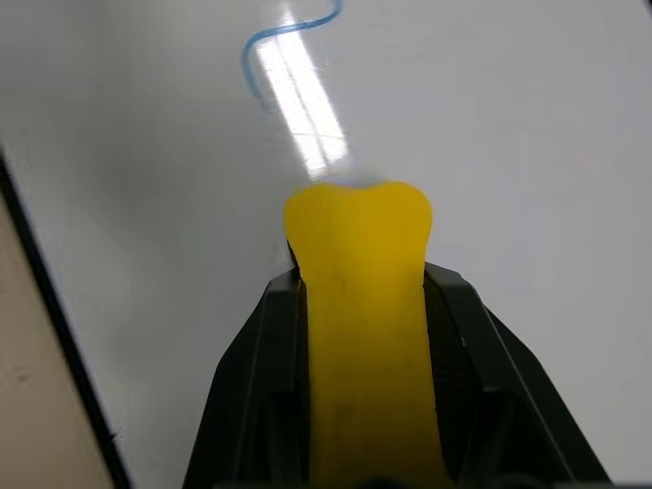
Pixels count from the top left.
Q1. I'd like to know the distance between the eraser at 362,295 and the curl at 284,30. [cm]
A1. 8.9 centimeters

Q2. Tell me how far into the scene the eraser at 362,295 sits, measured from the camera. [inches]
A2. 3.2 inches

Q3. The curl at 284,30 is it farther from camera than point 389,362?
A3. Yes

